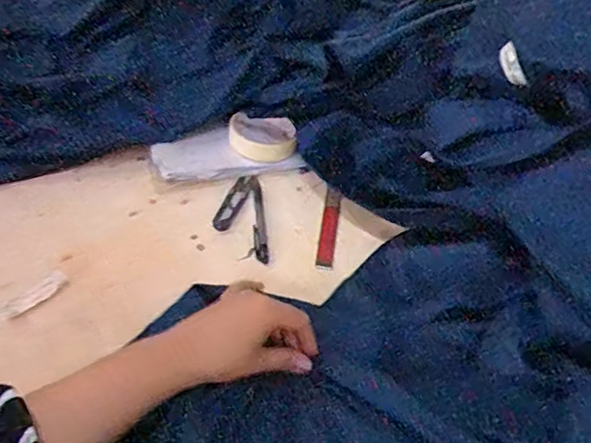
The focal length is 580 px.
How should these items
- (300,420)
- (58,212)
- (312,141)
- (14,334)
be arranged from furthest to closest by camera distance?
(312,141) > (58,212) > (14,334) > (300,420)

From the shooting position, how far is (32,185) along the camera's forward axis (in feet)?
2.138

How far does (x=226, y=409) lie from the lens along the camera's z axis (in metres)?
0.435

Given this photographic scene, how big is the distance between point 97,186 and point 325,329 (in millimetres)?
322

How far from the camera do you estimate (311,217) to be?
653 mm

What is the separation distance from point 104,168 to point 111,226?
0.088 m

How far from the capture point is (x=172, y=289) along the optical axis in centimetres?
55.8

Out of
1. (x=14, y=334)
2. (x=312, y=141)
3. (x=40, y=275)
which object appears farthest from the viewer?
(x=312, y=141)

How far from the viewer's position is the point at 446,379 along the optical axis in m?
0.482

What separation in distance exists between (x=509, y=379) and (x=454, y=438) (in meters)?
0.073

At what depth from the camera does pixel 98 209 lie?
636 mm

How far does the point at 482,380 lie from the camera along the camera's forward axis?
1.567 ft

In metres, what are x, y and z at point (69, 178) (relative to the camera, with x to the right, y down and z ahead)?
(-0.259, -0.049, 0.663)

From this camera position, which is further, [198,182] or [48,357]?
[198,182]

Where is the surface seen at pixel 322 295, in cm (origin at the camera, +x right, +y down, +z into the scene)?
(2.6, 7.2, 56.7)

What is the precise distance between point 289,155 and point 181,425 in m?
0.379

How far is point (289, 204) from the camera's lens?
0.664 m

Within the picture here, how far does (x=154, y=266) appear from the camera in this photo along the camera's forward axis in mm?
579

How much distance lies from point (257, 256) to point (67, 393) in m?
0.238

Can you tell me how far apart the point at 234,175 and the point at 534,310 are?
14.05 inches

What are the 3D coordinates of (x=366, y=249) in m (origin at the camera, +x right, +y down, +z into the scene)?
(0.076, 0.030, 0.620)

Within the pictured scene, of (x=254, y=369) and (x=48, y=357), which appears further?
(x=48, y=357)

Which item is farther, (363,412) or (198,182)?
(198,182)
